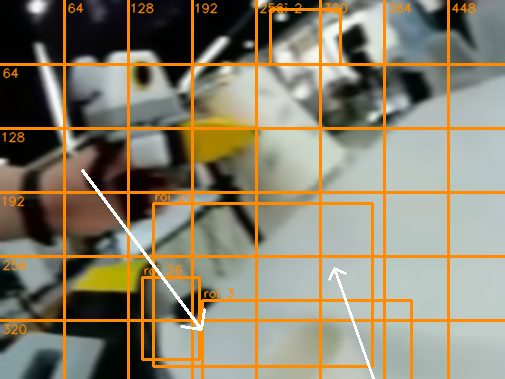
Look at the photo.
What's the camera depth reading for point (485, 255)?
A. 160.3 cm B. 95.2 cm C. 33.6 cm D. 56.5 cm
C.
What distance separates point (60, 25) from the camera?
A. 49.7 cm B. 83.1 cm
B.
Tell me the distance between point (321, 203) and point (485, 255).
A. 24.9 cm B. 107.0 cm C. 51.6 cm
C.
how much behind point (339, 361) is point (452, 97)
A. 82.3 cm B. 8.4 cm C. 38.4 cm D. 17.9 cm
A.
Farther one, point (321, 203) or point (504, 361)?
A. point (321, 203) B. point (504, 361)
A.
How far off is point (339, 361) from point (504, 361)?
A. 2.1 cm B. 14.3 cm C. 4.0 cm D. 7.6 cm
B.
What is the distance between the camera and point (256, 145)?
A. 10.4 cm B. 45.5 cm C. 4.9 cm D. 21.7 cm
D.
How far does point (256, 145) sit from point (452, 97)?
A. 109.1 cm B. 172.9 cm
A.
